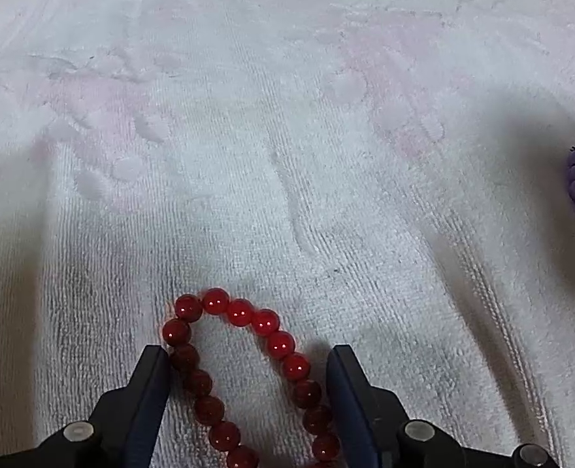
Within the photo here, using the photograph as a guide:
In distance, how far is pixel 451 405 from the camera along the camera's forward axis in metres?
0.113

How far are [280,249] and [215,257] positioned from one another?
2.4 centimetres

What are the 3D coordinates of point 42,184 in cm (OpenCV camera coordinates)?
(-11.4, -2.5, 16.3)

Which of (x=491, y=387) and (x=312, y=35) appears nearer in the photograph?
(x=491, y=387)

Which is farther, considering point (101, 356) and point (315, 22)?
point (315, 22)

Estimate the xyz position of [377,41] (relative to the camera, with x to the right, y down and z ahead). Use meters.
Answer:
(0.052, -0.106, 0.200)

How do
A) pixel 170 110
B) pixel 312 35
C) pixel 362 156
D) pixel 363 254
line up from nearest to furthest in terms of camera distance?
pixel 363 254, pixel 362 156, pixel 170 110, pixel 312 35

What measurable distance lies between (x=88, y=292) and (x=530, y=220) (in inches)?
7.05

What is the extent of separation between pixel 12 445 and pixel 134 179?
4.80 inches

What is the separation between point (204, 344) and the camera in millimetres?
127

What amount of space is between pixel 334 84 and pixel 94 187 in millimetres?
123

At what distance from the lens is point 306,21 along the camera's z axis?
21.8cm

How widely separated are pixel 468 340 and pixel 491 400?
22 millimetres

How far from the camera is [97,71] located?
0.209 metres

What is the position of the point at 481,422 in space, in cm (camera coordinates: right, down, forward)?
(6.4, 5.9, 10.9)

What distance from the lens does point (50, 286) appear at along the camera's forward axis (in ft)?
0.445

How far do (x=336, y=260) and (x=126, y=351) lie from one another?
3.17 inches

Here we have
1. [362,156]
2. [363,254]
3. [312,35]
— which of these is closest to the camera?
[363,254]

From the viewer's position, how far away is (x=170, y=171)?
0.555ft

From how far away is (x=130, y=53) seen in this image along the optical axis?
21.7 cm

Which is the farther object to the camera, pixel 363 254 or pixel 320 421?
pixel 363 254

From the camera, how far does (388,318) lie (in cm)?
13.0

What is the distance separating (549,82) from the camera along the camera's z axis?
18.8 centimetres
